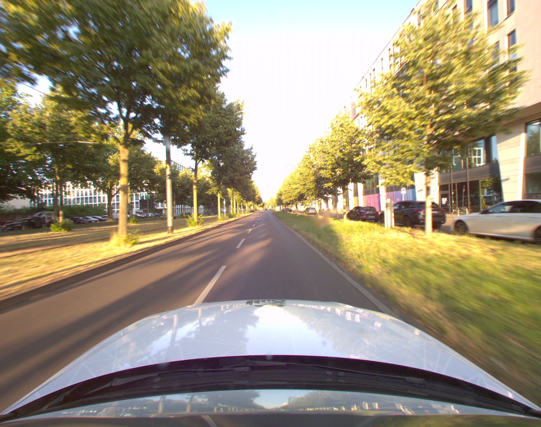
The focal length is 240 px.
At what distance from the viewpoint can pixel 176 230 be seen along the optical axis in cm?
1679

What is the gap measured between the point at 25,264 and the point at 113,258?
2525 mm

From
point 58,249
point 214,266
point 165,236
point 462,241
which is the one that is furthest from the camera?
point 165,236

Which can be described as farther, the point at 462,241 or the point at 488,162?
the point at 488,162

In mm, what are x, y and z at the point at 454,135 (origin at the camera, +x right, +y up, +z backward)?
(7399, 3108, -9968)

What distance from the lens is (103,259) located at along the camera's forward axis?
662 cm

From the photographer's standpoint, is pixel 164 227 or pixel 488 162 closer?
pixel 164 227

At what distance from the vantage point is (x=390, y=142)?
9846 millimetres

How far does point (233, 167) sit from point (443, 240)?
21870 mm

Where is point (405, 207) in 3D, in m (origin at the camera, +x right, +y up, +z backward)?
(8.12, 0.39, -14.94)

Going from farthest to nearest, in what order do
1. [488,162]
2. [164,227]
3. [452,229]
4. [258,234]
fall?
[488,162], [164,227], [258,234], [452,229]

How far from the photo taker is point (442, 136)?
9.33m

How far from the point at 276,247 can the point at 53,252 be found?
8.07m

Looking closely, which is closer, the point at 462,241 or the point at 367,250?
the point at 367,250

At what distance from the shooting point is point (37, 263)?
266 inches

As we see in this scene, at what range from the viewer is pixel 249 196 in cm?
5842

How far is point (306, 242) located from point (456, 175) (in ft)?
76.1

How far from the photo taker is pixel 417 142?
9.97 meters

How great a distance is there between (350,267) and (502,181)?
22.4 m

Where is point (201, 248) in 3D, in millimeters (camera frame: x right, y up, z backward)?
(-2729, -1349, -9450)

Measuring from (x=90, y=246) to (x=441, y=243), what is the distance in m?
13.2

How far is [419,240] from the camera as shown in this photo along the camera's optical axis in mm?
8811

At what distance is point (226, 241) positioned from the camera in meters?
11.2
